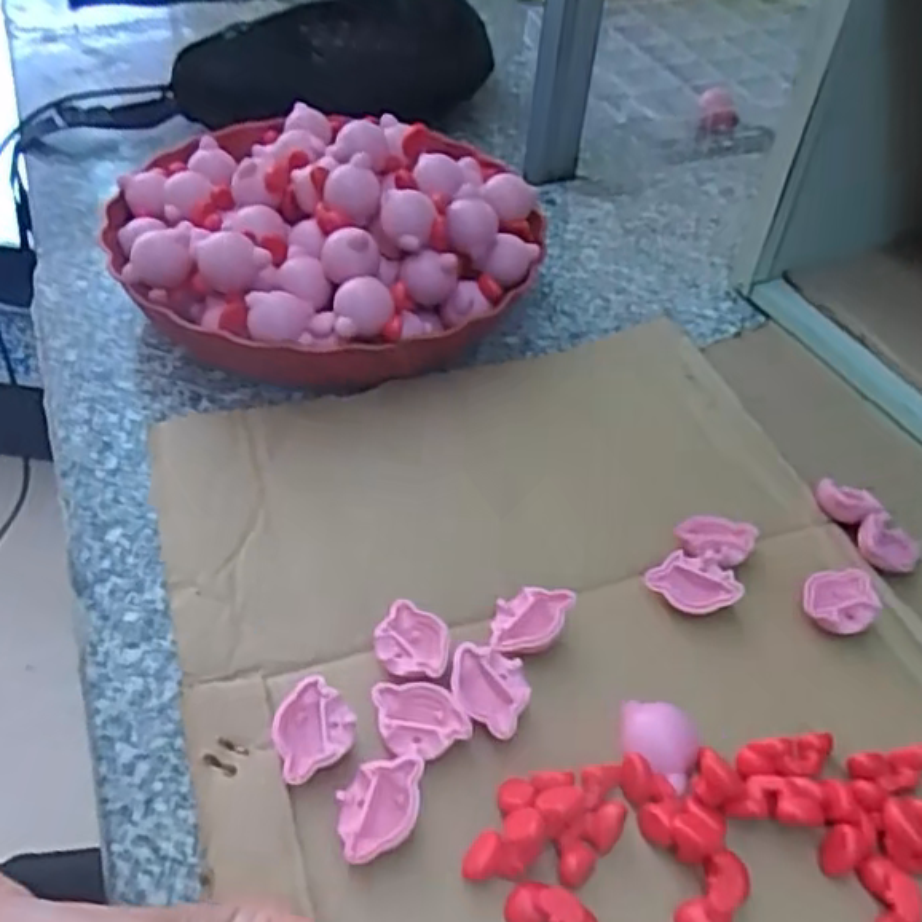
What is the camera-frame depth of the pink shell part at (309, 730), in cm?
32.3
